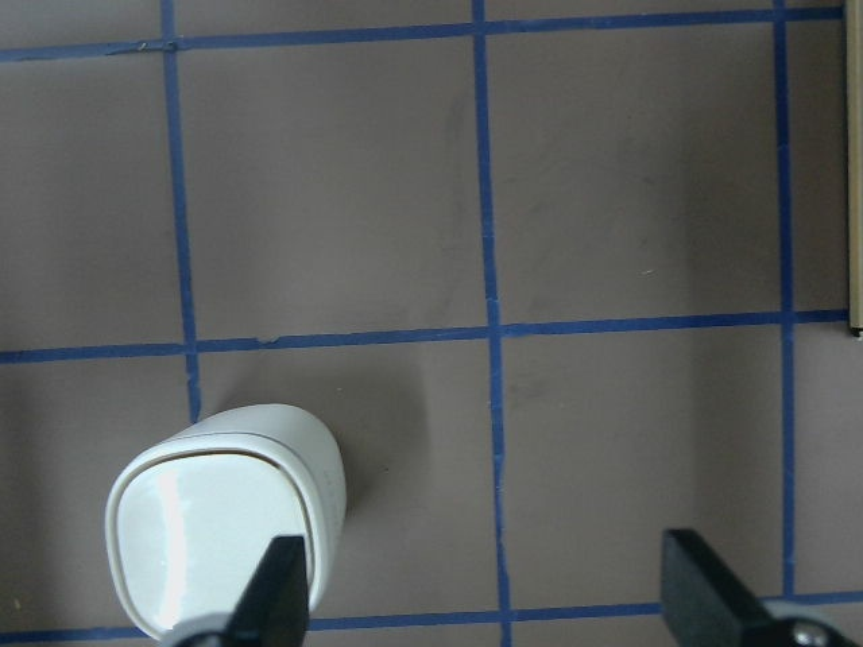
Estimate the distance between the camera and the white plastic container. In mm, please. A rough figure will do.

The image puts the white plastic container at a depth of 362 mm.

